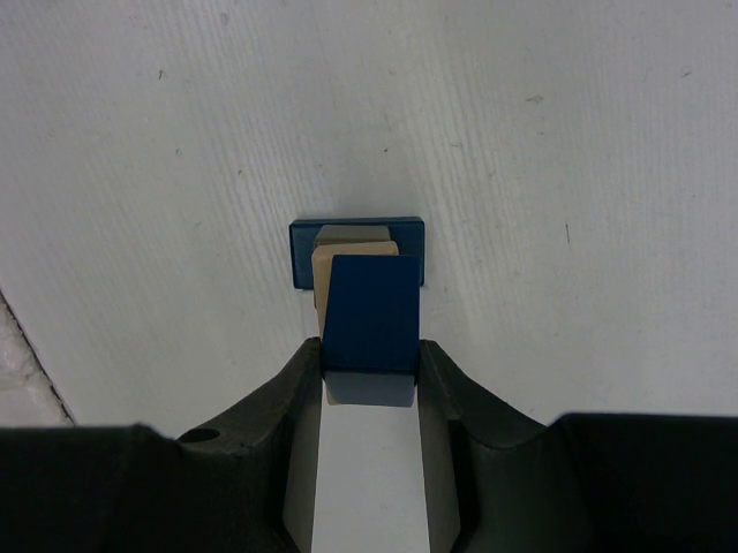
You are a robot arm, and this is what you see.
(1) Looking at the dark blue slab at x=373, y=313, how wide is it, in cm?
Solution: Around 2.9 cm
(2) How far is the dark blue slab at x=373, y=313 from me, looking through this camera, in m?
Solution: Around 0.143 m
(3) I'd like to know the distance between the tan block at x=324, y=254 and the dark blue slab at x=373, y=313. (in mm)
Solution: Around 30 mm
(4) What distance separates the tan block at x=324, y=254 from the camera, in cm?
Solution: Around 15.8 cm
